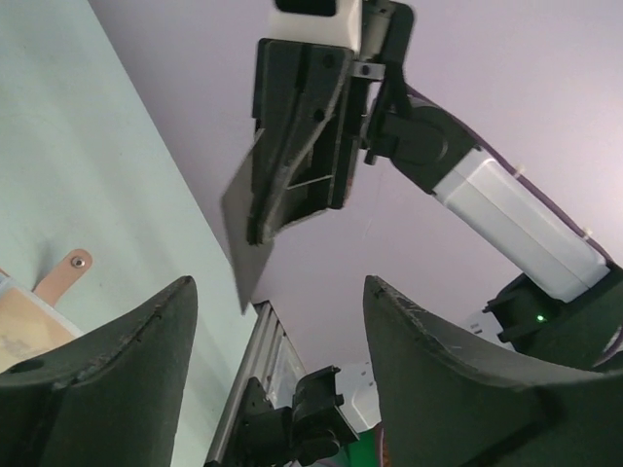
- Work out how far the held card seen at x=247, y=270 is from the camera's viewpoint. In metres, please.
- around 0.224m
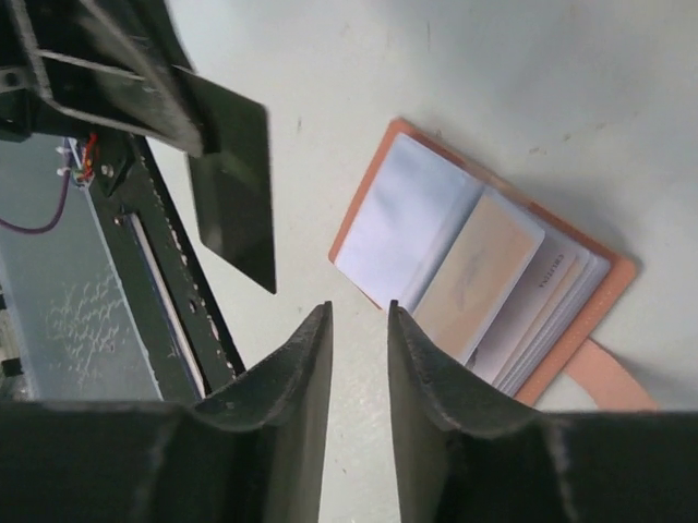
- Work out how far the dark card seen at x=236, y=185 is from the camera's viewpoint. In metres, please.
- around 0.186m
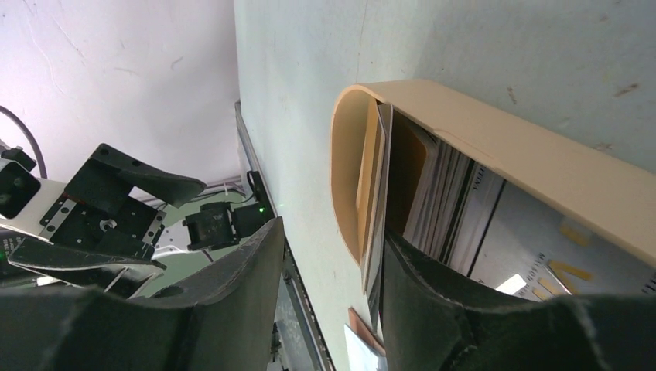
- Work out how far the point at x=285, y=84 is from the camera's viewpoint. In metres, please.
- around 0.398m
